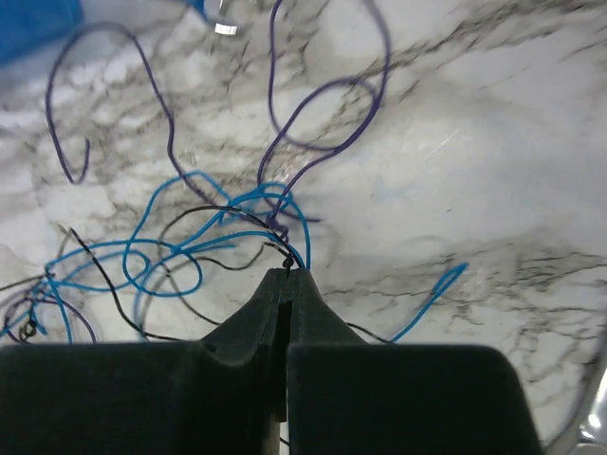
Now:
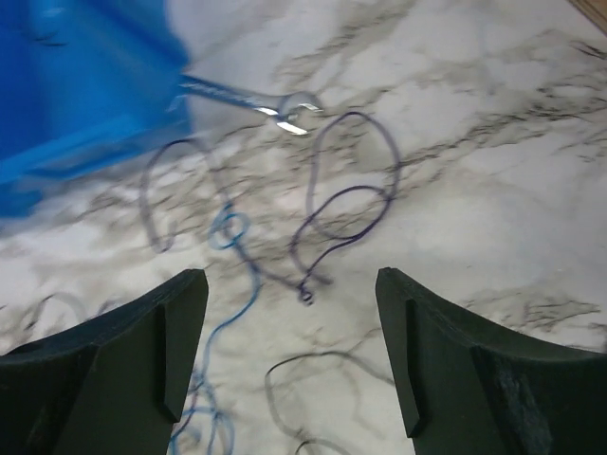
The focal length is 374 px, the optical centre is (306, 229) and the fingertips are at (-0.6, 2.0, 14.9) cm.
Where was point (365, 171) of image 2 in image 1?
[318, 83]
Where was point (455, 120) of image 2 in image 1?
[439, 13]
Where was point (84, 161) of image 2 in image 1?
out of view
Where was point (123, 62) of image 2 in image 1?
out of view
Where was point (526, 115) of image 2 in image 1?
[532, 4]
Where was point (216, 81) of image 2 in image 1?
out of view
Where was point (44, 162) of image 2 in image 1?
out of view
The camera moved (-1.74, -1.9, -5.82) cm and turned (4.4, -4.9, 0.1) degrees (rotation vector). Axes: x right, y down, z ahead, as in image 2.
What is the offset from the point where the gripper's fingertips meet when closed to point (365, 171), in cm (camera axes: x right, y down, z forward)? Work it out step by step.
Match in image 1: (318, 83)
Lens distortion: small
Without the rotation = (318, 83) rotated by (-4.4, 4.9, -0.1) degrees = (349, 114)
Parallax in y = 114 - 171 = -57 px
Pixels from centre = 114 - 229 = -115 px
Depth = (focal length * move down - pixels from centre * move ahead) / parallax = (374 * (-1.9) - (-115) * (-5.82)) / (-57) = (-710.6 - 669.3) / (-57) = -1379.9 / (-57) = 24.2 cm
Right of the camera = (x - centre x) * depth / focal length = (365 - 306) * 24.2 / 374 = 3.8 cm
Down from the camera = (y - centre y) * depth / focal length = (171 - 229) * 24.2 / 374 = -3.8 cm
From the fingertips = (right, down, depth) - fingertips = (3.8, -3.8, 24.2) - (-0.6, 2.0, 14.9) = (4.4, -5.8, 9.3) cm
Between the fingers? no
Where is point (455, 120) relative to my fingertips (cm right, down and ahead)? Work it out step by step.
Match in image 1: (439, 13)
Lens distortion: small
Without the rotation = (439, 13) rotated by (-4.4, 4.9, -0.1) degrees = (470, 43)
Parallax in y = 43 - 120 = -77 px
Pixels from centre = 43 - 229 = -186 px
Depth = (focal length * move down - pixels from centre * move ahead) / parallax = (374 * (-1.9) - (-186) * (-5.82)) / (-77) = (-710.6 - 1082.52) / (-77) = -1793.12 / (-77) = 23.3 cm
Right of the camera ~ 9.4 cm
Down from the camera ~ -6.8 cm
From the fingertips = (right, down, depth) - fingertips = (9.4, -6.8, 23.3) - (-0.6, 2.0, 14.9) = (10.0, -8.8, 8.4) cm
Between the fingers? no
